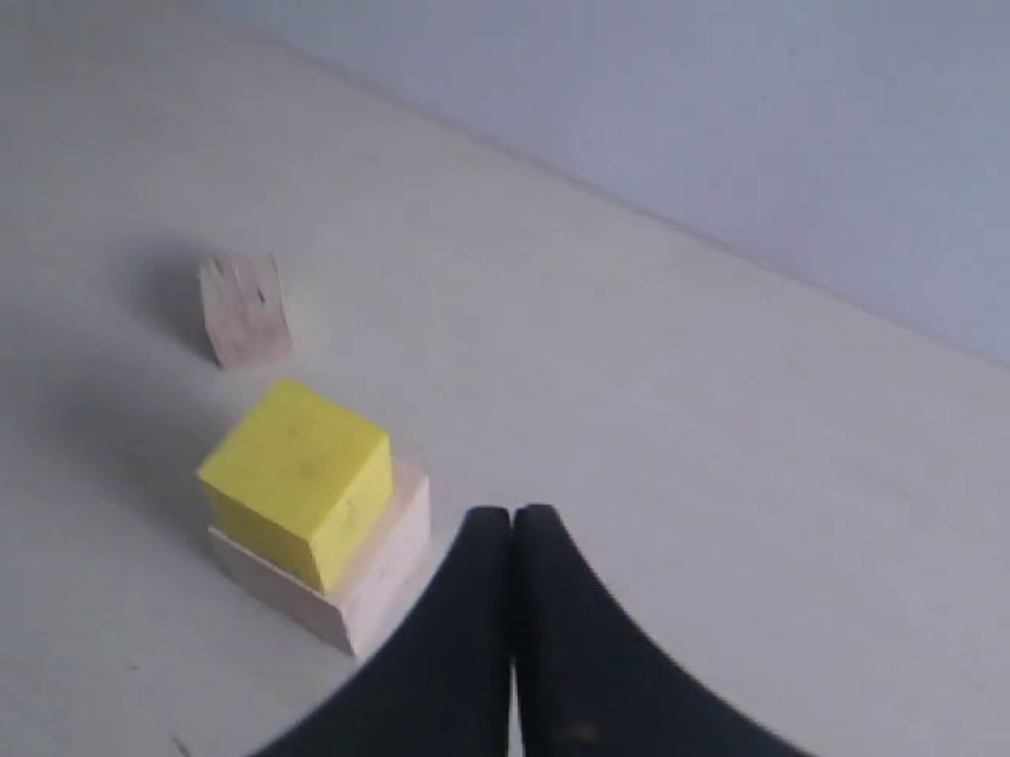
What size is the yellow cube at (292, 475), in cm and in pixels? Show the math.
Real size ≈ 8.3 cm
Edge pixels: (227, 436), (373, 524)
Size in pixels = sqrt((373 - 227)^2 + (524 - 436)^2) = 170 px
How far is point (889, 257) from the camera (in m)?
0.56
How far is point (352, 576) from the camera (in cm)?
37.9
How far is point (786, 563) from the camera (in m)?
0.48
